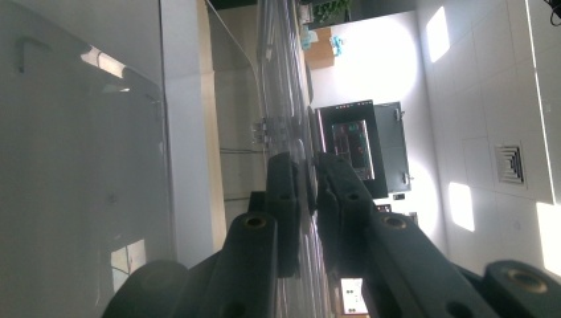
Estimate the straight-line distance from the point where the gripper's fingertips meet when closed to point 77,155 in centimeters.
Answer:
16.4

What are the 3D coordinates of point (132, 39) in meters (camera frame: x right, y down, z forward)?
(-0.135, -0.111, 0.263)

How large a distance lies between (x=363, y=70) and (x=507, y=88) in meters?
1.79

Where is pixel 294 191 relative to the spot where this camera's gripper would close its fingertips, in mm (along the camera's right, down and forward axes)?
(-5, 1, -28)

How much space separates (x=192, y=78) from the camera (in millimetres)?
372

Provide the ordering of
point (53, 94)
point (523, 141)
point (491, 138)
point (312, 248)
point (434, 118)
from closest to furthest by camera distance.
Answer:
point (312, 248), point (53, 94), point (523, 141), point (491, 138), point (434, 118)

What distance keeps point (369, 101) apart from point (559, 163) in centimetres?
177.4

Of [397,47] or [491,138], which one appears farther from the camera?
[397,47]

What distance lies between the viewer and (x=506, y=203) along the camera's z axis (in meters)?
2.88

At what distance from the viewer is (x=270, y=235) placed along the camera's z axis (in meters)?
0.07

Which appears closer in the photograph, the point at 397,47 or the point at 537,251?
the point at 537,251

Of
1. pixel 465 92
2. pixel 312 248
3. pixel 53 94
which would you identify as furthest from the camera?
pixel 465 92

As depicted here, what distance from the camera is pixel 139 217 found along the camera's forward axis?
243 millimetres

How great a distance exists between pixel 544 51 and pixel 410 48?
1905 mm

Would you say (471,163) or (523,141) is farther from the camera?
(471,163)

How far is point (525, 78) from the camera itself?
2415 mm

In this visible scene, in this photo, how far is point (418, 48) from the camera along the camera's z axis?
3949 millimetres

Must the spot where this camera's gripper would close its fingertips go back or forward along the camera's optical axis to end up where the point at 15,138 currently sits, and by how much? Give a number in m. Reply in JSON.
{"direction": "forward", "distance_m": 0.041}

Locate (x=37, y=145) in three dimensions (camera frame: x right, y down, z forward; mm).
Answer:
(-140, -8, 165)

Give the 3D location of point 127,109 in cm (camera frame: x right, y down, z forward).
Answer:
(-13.0, -4.3, 24.5)

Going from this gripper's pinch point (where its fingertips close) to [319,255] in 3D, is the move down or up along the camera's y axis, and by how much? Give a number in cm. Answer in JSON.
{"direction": "down", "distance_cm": 2.3}

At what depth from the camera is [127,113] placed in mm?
244

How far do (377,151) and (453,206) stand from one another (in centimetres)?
283.1

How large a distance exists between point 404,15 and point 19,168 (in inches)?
184.72

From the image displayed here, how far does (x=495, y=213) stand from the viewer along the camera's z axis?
304.9 cm

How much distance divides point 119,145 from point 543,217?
332.3cm

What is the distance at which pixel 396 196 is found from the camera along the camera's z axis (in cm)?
407.2
